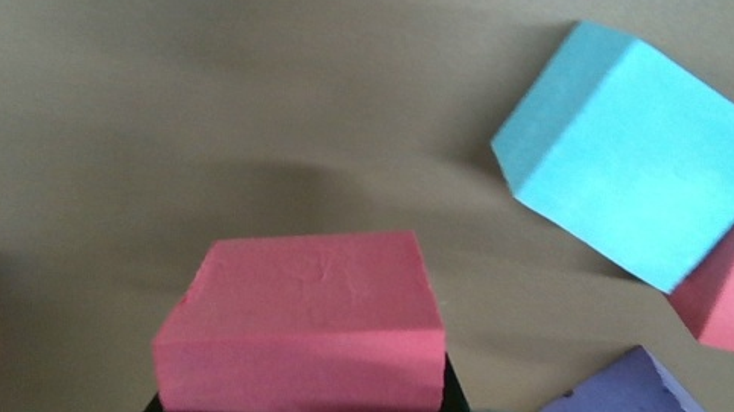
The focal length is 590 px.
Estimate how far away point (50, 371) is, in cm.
29.1
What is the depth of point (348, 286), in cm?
14.2
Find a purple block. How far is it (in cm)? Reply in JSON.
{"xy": [632, 399], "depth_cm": 23.7}
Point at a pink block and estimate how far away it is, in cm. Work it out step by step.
Pixel: (301, 345)
Edges: (157, 377), (442, 377)
Size in the image = 442 - 157 = 285 px
Physical size ≈ 5.9 cm
Distance = focal length · physical size / size in the image = 590 · 5.9 / 285 = 12.2 cm
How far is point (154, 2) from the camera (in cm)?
22.8
